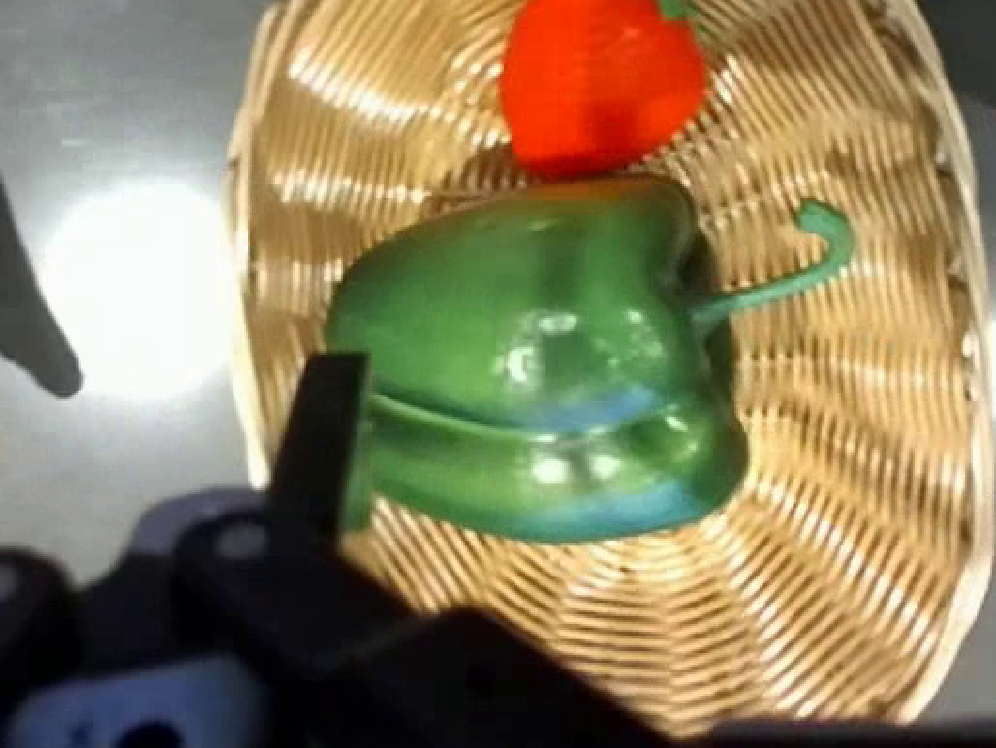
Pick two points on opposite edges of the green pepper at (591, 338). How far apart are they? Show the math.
Real span ≈ 7.0 cm
Edge pixels: (581, 184), (605, 540)
Apparent span = √((605 - 581)² + (540 - 184)²) = 357 px
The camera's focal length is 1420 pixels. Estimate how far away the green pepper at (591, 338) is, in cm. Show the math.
Distance = focal length · real span / apparent span = 1420 · 7.0 / 357 = 27.8 cm
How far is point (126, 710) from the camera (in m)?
0.109
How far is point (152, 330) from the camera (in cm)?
36.3
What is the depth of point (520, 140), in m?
0.313
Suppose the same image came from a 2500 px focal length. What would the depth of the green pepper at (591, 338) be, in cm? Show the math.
Distance = focal length · real span / apparent span = 2500 · 7.0 / 357 = 49.0 cm
